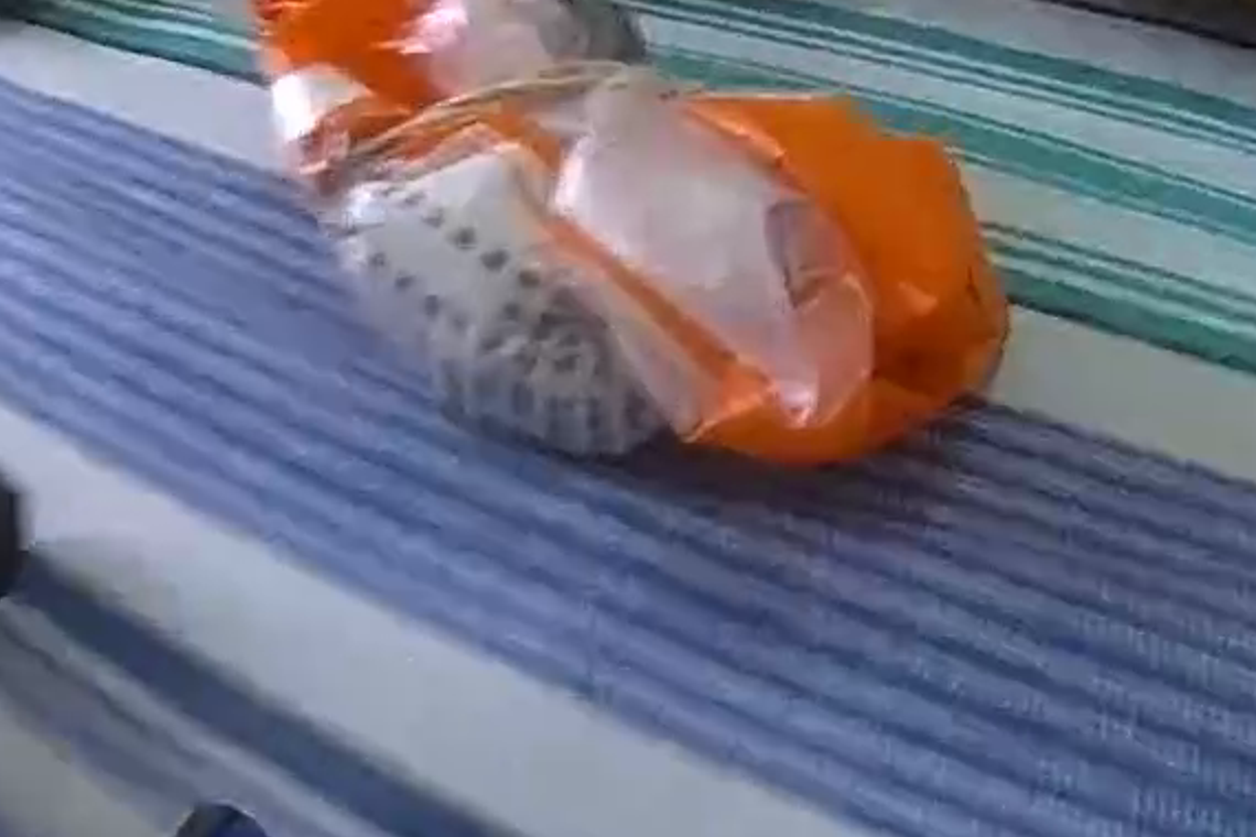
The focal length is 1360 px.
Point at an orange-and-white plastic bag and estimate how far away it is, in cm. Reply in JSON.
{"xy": [611, 261], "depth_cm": 12.9}
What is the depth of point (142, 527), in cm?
14.9
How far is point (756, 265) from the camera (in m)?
0.12
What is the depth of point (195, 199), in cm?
18.5
